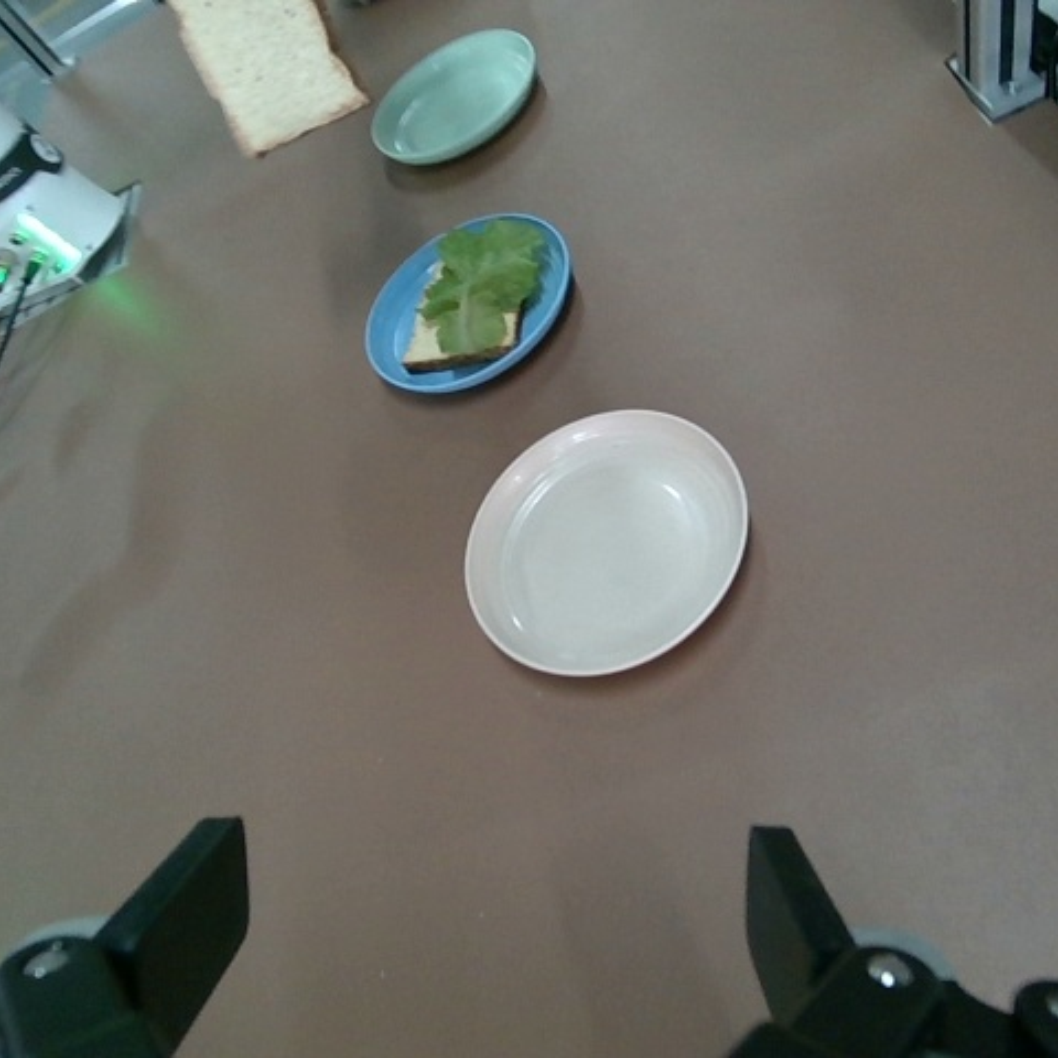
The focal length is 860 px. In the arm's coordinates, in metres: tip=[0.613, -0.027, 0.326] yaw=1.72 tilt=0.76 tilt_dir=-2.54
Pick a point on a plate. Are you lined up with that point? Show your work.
Plate: pixel (607, 541)
Going straight down, the gripper lands at: (793, 966)
Gap right in the picture ≈ -0.083 m
Gap up in the picture ≈ 0.263 m
Picture right, in the arm's axes = (cos(yaw), sin(yaw)) = (cos(1.72), sin(1.72)) = (-0.149, 0.989)
Picture up, in the arm's axes = (-sin(yaw), cos(yaw)) = (-0.989, -0.149)
Move = gap right · picture right + gap up · picture up = -0.083 · (-0.149, 0.989) + 0.263 · (-0.989, -0.149) = (-0.248, -0.121) m
New position = tip + move = (0.613, -0.027) + (-0.248, -0.121) = (0.365, -0.148) m
Distance to move = √((-0.248)² + (-0.121)²) = 0.276 m
Lined up (within 0.02 m)? 0.276 ≥ 0.02, so no
